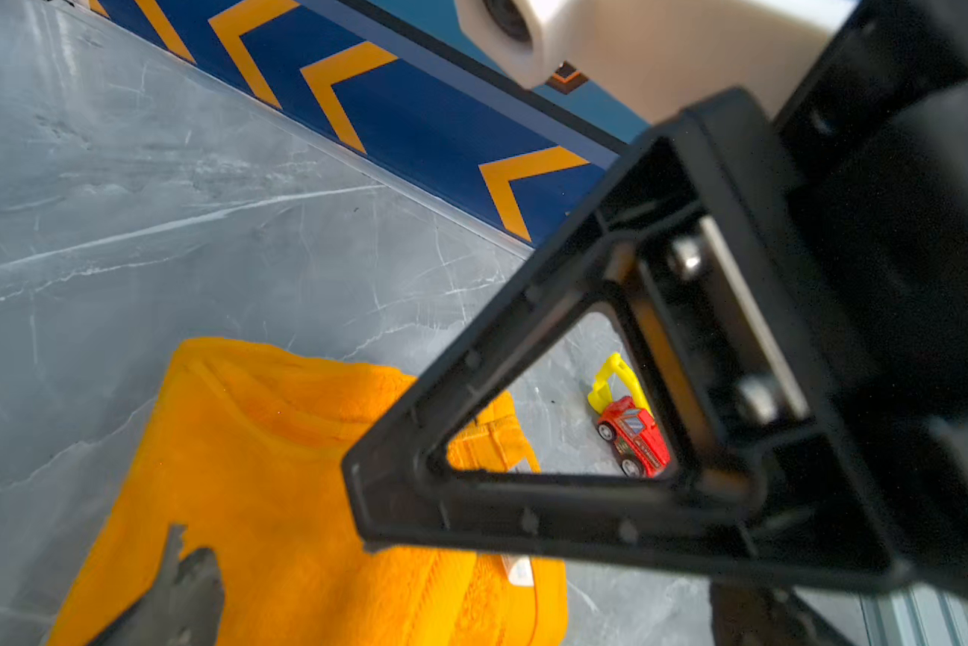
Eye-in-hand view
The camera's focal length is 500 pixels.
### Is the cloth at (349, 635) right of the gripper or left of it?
Left.

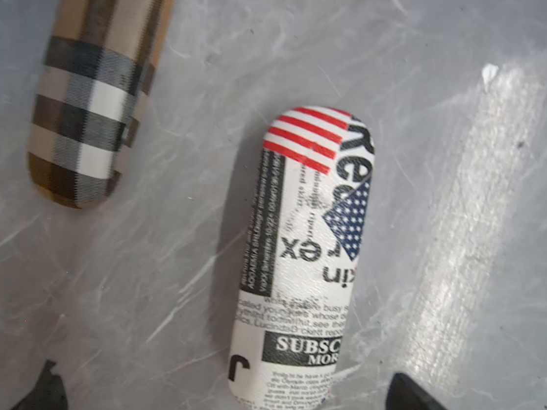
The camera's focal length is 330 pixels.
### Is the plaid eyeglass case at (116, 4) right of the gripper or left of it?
Left.

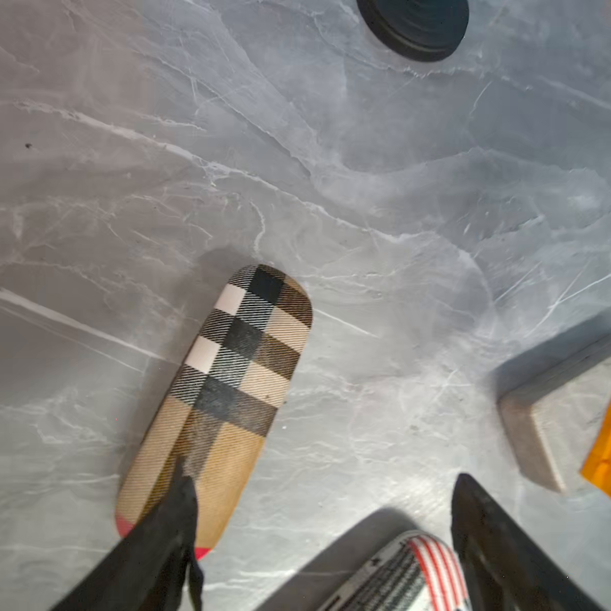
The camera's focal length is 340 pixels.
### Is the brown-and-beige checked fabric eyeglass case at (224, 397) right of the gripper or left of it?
Left.

